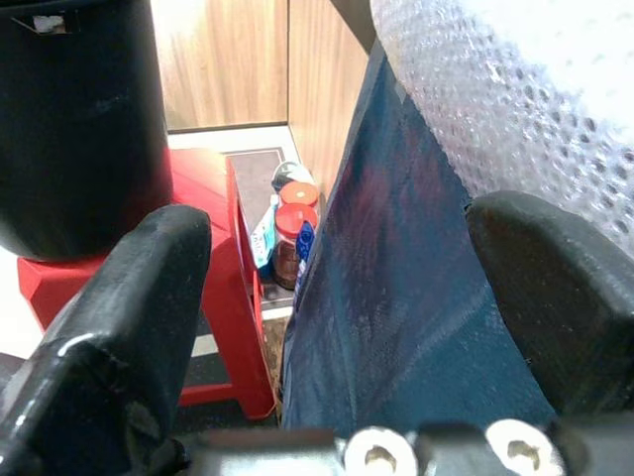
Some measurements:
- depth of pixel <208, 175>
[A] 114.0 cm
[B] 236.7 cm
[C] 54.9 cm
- C
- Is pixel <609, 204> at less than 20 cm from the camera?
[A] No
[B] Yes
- B
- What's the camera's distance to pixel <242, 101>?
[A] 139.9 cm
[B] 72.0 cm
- A
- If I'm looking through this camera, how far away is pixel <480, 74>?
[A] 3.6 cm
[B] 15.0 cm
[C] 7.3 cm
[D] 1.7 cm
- B
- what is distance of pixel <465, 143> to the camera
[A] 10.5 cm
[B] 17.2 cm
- B
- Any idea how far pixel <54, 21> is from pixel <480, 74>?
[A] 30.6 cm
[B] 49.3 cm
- A
